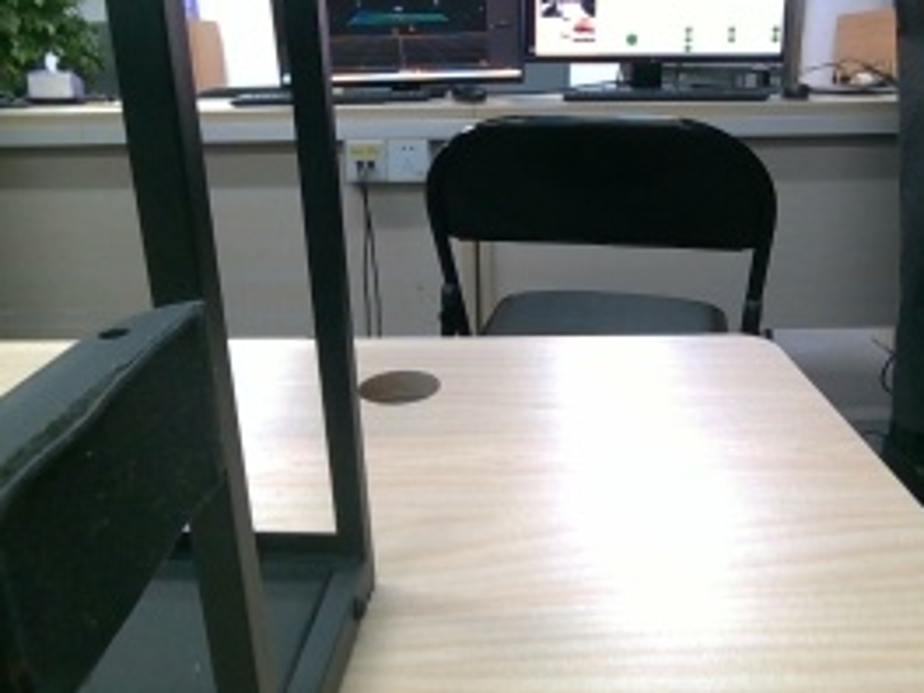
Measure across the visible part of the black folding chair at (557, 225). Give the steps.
True size ≈ 42.7 cm
Edges: (432, 225), (775, 225)
Size in pixels = 775 − 432 = 343 px
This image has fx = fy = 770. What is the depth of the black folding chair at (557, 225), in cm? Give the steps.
Depth = focal length × true size / size in pixels = 770 × 42.7 / 343 = 95.9 cm
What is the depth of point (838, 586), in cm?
27.9
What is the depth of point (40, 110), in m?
1.585
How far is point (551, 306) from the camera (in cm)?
126.4
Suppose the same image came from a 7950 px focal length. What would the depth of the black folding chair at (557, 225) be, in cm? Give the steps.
Depth = focal length × true size / size in pixels = 7950 × 42.7 / 343 = 989.7 cm
